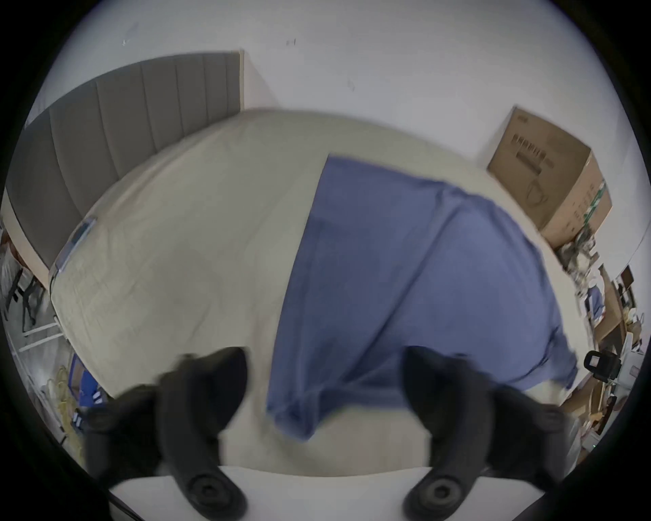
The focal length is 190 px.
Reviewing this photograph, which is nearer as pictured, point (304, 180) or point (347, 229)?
point (347, 229)

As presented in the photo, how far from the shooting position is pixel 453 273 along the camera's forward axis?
9.28 inches

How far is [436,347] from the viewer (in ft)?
0.561

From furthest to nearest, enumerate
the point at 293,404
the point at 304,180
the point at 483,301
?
1. the point at 304,180
2. the point at 483,301
3. the point at 293,404

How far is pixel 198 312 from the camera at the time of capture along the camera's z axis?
0.524 ft

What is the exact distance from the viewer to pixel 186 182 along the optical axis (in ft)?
0.940

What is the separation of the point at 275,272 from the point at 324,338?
0.086m

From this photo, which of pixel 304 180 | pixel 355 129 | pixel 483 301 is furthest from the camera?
pixel 355 129

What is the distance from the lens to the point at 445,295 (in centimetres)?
21.2

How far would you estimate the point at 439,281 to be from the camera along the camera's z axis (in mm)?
223

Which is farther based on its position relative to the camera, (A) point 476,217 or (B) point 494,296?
(A) point 476,217

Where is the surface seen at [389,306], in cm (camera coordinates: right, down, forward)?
(6.7, 4.8, 19.3)

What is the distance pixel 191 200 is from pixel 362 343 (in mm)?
321

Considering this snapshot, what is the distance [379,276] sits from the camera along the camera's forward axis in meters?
0.216

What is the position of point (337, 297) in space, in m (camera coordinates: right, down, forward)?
(0.012, 0.037, 0.193)

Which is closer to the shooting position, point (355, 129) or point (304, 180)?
point (304, 180)

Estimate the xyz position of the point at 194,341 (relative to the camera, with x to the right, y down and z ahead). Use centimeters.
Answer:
(-12.3, 7.5, 14.3)

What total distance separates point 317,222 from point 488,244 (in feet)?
1.100

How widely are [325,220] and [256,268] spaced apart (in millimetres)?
115

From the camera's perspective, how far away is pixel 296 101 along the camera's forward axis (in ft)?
2.604

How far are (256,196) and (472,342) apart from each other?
1.183 ft

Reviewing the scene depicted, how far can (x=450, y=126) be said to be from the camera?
0.732 meters
